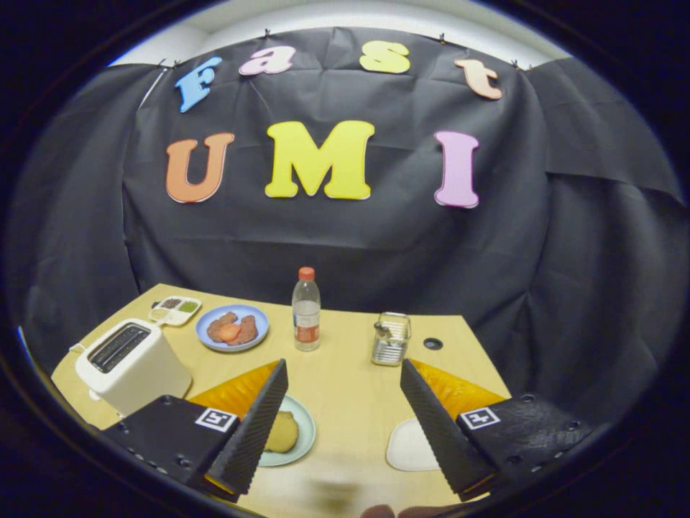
### Pick the nearer of the wooden table at (346, 403) and the small condiment tray at (174, 311).
A) the small condiment tray
B) the wooden table
B)

### In terms of distance to the camera, which is greater: the red cap at (307, 275) or the pale green plate at (305, 432)?
A) the pale green plate
B) the red cap
B)

### What depth does the camera see the surface at (507, 252) at?
A) 21.0 centimetres
B) 73.8 centimetres
C) 48.6 centimetres
D) 32.0 centimetres
B)

### Report the depth value at the surface at (309, 378).
A) 92.4 centimetres
B) 42.4 centimetres
B)

